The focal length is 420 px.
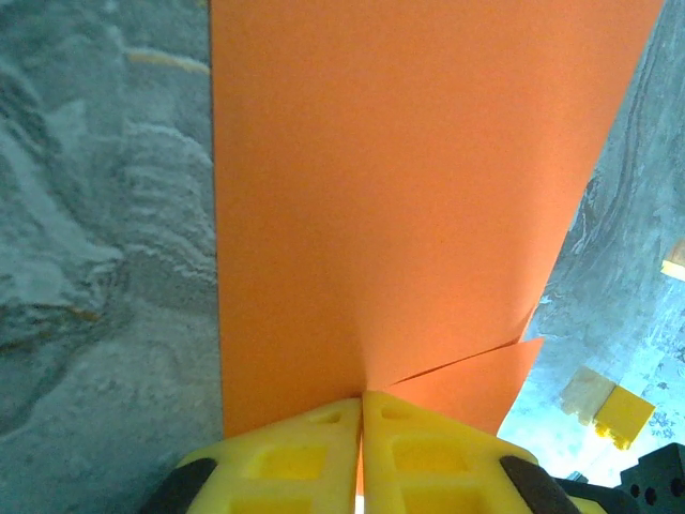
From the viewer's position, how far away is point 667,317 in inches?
16.31

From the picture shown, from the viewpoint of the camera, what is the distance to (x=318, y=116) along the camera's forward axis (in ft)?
0.162

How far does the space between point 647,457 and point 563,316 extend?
0.243 ft

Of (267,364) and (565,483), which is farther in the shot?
(565,483)

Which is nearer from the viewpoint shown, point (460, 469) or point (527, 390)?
point (460, 469)

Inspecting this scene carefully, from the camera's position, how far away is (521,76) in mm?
71

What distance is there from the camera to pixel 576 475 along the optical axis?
0.423m

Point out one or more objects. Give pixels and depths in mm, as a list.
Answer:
- orange paper [407, 194]: 65 mm

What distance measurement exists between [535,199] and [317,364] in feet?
0.198

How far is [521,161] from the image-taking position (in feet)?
0.270

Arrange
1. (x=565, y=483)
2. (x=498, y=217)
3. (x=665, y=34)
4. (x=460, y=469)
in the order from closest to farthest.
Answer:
(x=460, y=469) < (x=498, y=217) < (x=665, y=34) < (x=565, y=483)

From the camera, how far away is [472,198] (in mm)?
77

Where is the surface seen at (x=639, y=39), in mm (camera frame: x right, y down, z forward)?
(76, -57, 108)

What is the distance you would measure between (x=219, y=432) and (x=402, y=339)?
3.9 cm

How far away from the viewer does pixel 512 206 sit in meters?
0.088

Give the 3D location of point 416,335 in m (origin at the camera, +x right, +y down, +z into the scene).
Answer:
(0.015, 0.017, 0.090)

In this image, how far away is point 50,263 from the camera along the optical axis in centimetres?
4.2

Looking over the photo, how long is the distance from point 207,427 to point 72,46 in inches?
2.12
